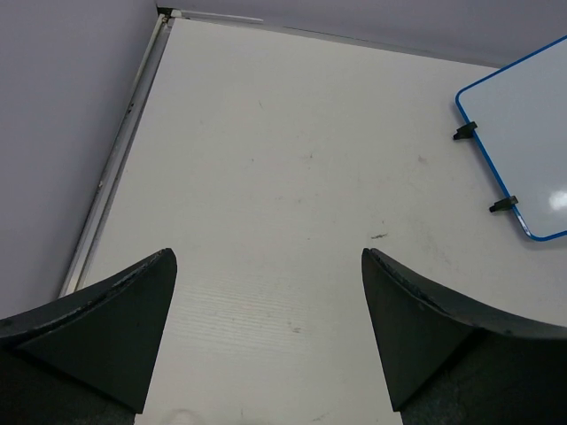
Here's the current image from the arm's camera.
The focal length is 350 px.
the spot at pixel (475, 165) observed depth: 602 mm
3D dist the spot at pixel (45, 392) to the spot at pixel (410, 96): 704 mm
farther from viewpoint the spot at pixel (507, 310) vs the spot at pixel (410, 96): The spot at pixel (410, 96)
the spot at pixel (45, 392) or the spot at pixel (157, 233) in front: The spot at pixel (45, 392)
